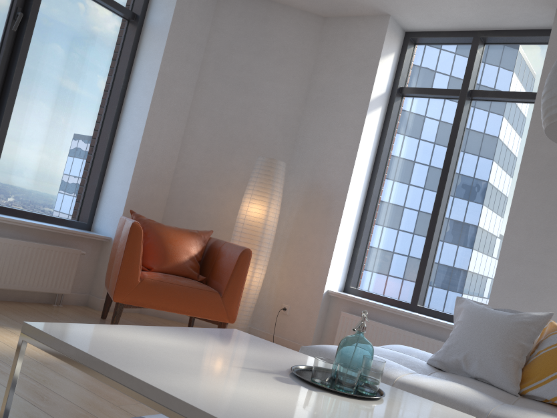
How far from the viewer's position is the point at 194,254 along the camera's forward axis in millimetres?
4326

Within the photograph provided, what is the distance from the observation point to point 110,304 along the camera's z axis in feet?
14.6

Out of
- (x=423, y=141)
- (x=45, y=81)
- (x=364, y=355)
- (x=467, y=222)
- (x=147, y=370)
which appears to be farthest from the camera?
(x=423, y=141)

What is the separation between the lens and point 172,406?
1411 mm

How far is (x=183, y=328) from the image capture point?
237 cm

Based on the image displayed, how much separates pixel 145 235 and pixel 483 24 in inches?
125

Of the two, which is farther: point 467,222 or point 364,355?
point 467,222

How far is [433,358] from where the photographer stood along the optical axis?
10.5 feet

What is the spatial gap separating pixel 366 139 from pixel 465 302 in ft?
6.88

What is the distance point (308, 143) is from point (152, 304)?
2.20 metres

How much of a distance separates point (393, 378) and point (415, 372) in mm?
279

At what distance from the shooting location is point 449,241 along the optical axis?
4951 millimetres

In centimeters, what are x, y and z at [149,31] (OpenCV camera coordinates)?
(-109, -151, 504)

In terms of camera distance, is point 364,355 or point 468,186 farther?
point 468,186

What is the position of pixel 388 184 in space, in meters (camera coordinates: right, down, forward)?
(0.98, -0.22, 5.34)

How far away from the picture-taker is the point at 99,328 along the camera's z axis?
197cm

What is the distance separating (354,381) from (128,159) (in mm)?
3468

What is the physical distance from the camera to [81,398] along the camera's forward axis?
2.56 m

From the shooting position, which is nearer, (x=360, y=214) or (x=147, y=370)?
(x=147, y=370)

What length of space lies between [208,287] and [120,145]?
1.64m

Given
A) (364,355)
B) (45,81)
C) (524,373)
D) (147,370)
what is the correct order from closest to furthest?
1. (147,370)
2. (364,355)
3. (524,373)
4. (45,81)

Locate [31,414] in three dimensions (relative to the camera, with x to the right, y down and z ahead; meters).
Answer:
(-0.96, 0.79, 2.24)

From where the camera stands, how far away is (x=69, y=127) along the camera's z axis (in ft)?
15.8
